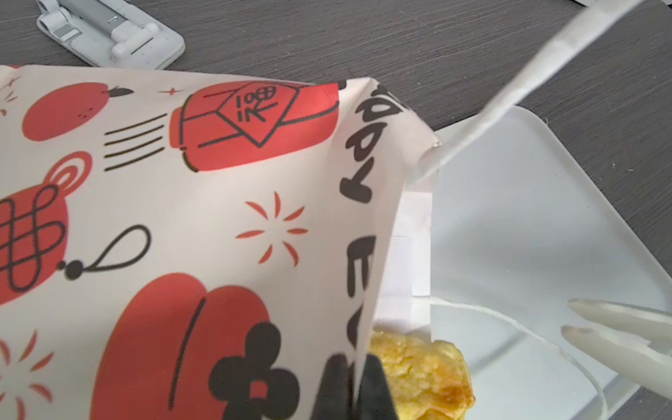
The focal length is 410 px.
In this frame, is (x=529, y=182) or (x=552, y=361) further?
(x=529, y=182)

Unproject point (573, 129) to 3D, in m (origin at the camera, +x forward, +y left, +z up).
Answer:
(0.402, -0.239, 0.077)

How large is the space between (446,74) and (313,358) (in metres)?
0.345

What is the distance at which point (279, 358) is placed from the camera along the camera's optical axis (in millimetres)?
142

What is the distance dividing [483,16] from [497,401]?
0.371 m

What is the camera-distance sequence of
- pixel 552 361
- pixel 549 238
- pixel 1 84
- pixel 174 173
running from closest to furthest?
pixel 174 173 < pixel 1 84 < pixel 552 361 < pixel 549 238

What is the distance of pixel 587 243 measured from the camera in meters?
0.348

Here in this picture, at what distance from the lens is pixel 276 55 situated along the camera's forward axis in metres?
0.377

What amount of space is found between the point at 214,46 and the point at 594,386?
394 millimetres

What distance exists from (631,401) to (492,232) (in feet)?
0.454

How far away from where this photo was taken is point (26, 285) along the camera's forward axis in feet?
0.579

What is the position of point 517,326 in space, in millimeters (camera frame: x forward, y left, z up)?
(307, -131, -76)

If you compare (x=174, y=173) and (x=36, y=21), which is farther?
(x=36, y=21)

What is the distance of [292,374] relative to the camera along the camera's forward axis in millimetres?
137

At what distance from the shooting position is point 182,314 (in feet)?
0.518

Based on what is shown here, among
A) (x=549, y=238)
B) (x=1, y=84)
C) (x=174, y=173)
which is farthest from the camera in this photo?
(x=549, y=238)

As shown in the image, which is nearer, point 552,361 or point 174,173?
point 174,173

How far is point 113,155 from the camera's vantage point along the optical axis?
189 mm

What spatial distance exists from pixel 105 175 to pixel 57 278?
42 millimetres

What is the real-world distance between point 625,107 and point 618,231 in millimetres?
158

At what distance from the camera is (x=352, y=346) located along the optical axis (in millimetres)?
104

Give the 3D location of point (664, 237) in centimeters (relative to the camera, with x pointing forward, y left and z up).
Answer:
(36.7, -29.4, -2.2)

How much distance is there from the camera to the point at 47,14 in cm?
33.2
